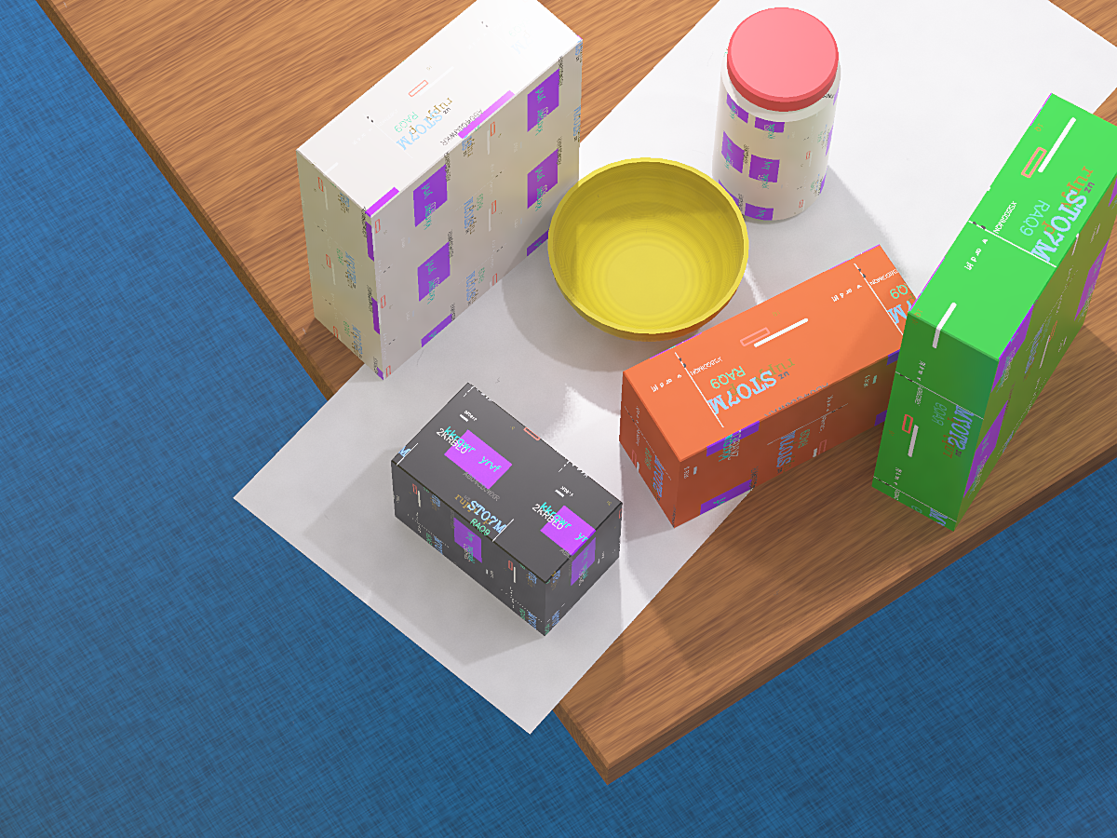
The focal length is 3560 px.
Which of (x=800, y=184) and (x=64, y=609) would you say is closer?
(x=800, y=184)

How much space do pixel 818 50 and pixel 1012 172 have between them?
0.586 feet

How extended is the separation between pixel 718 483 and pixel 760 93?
229mm

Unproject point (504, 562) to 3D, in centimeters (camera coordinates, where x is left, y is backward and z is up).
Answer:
(3.1, -203.4, -8.2)

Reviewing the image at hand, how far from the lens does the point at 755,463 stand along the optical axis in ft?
6.860

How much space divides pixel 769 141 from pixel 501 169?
16.6cm

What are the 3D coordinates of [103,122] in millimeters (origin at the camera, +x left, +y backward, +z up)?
(421, -3296, 274)

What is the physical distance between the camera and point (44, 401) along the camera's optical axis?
316.8 centimetres

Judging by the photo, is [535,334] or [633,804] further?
[633,804]

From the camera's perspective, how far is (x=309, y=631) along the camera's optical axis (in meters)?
3.073

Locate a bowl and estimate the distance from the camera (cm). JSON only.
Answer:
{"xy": [648, 249], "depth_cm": 219.0}

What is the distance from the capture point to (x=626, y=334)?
6.959 feet

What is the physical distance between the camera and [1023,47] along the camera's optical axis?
2.262 metres

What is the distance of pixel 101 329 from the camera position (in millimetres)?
3201

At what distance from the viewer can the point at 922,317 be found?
6.311ft

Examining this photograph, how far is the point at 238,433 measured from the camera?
3156 mm

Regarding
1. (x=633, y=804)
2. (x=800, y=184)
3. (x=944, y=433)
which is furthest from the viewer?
(x=633, y=804)

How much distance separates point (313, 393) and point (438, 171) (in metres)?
1.190
